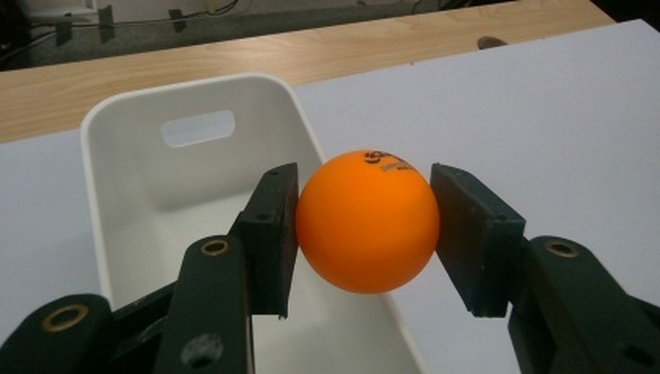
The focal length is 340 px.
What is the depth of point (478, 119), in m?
0.328
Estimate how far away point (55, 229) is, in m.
0.221
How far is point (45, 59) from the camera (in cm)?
120.5
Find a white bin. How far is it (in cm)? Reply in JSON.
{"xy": [170, 189], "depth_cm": 21.7}
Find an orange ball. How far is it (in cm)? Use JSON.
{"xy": [368, 214], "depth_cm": 8.2}
